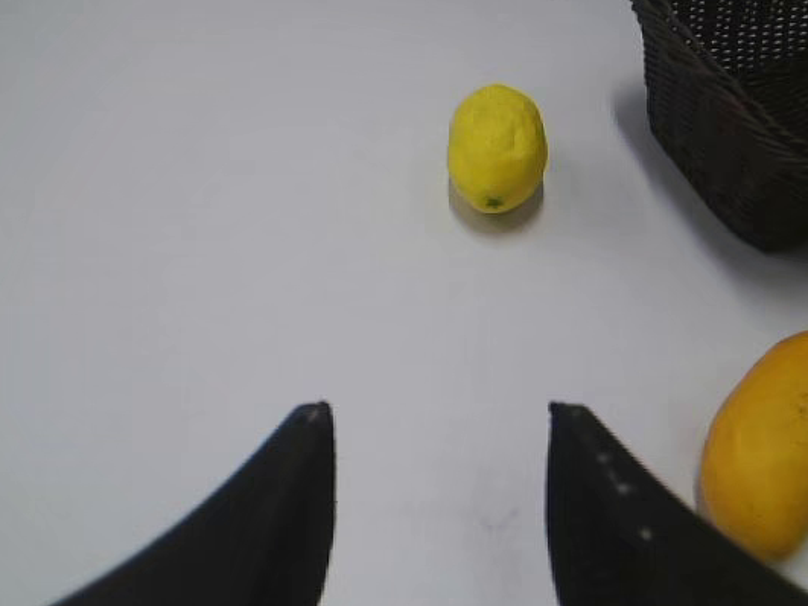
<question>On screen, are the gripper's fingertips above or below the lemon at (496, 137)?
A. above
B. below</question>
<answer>B. below</answer>
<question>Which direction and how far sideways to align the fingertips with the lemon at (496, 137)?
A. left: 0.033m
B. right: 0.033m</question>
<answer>B. right: 0.033m</answer>
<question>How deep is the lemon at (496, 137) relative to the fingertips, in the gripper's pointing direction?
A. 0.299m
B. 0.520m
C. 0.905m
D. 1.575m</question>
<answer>A. 0.299m</answer>
